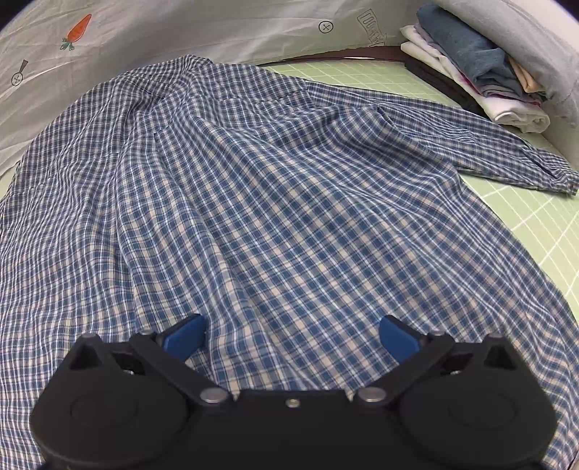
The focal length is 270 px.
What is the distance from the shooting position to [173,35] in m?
0.303

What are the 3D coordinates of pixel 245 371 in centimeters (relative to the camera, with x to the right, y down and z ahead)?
(-2.5, 6.0, 12.4)

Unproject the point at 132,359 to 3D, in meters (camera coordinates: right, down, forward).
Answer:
(-0.053, 0.035, 0.071)

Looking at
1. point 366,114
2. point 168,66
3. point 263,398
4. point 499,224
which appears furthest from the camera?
point 168,66

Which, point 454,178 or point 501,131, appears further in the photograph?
point 501,131

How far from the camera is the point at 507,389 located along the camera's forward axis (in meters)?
0.045

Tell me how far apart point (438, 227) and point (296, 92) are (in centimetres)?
23.1

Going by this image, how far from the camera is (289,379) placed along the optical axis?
0.123 m

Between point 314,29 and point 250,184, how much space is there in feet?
1.295

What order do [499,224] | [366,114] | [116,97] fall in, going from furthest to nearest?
[116,97] → [366,114] → [499,224]

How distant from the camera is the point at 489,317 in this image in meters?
0.145

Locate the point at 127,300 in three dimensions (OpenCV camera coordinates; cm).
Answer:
(-10.8, 3.2, 14.7)

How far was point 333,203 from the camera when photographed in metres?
0.183

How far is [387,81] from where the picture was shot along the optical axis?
39.7 cm

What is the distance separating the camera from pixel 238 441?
0.041 metres

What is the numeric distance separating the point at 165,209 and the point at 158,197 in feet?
0.055

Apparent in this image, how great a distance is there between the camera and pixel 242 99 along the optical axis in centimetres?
28.0

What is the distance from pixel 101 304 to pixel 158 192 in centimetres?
9.7

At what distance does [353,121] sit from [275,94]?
4.86 inches

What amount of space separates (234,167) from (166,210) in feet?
0.205

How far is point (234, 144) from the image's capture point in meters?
0.204

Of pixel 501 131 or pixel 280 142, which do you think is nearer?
pixel 280 142

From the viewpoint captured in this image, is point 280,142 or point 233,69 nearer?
point 280,142
